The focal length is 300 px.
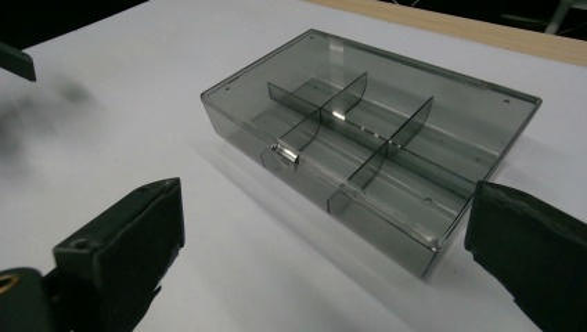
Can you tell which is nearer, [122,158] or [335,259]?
[335,259]

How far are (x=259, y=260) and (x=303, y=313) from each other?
40 millimetres

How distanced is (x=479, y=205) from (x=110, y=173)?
10.30 inches

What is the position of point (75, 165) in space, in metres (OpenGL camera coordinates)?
(-0.190, 0.001, -0.260)

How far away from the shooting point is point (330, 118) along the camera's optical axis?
0.813 ft

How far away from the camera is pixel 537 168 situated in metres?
0.199

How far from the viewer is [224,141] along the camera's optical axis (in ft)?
0.833

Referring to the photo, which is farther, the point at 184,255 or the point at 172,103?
the point at 172,103

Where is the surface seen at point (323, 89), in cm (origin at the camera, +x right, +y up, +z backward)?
(2.9, 7.3, -28.6)

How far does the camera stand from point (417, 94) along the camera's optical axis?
0.232 m

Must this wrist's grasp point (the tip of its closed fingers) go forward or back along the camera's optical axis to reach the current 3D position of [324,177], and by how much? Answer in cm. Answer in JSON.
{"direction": "forward", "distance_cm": 5.1}

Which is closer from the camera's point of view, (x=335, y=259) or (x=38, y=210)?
(x=335, y=259)

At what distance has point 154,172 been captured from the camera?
0.790 ft

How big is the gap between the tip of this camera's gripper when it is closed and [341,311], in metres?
0.082

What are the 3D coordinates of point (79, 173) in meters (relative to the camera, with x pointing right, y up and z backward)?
(-0.180, -0.007, -0.252)

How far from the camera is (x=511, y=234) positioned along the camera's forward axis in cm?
7.2

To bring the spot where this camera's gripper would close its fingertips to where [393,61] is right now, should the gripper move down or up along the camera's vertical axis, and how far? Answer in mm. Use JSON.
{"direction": "up", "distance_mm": 86}

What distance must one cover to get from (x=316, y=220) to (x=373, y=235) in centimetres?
4.0

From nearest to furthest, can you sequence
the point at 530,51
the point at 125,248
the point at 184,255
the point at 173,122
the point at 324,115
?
the point at 125,248 → the point at 184,255 → the point at 324,115 → the point at 173,122 → the point at 530,51

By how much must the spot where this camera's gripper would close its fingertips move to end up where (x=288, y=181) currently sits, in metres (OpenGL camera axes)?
(-0.012, -0.004, -0.094)

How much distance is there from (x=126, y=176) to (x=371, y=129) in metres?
0.202

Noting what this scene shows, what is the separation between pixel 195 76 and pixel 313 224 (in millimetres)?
231

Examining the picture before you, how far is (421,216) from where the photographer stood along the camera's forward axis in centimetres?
18.6

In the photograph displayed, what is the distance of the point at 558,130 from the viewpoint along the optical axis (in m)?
0.218

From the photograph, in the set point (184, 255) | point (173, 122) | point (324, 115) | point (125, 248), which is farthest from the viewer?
point (173, 122)

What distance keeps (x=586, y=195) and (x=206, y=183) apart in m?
0.246

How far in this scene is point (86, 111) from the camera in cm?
31.7
